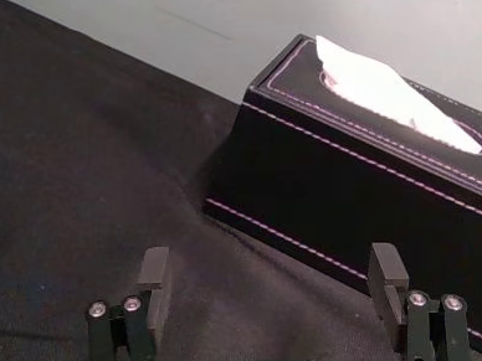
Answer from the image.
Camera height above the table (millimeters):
211
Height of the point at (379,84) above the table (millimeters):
105
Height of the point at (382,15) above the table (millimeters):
68
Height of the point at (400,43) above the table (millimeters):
44
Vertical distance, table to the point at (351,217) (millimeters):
46
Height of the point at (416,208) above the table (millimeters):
70
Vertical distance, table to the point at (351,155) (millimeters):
83
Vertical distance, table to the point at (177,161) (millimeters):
0
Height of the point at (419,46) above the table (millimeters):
50
